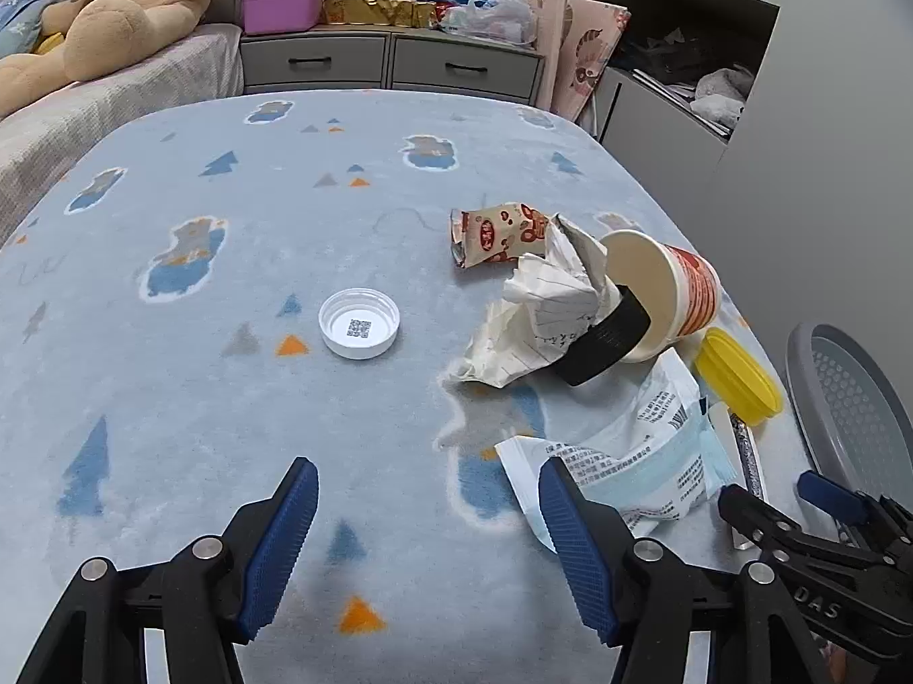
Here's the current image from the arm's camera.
Out of the white cap and the red-printed paper cup, the one further from the camera is the white cap.
The breadth of the white cap is about 4.1 centimeters.
The Euclidean distance from the grey dresser @ 326,57 to the red-printed paper cup @ 678,287 measures 124.3 centimeters.
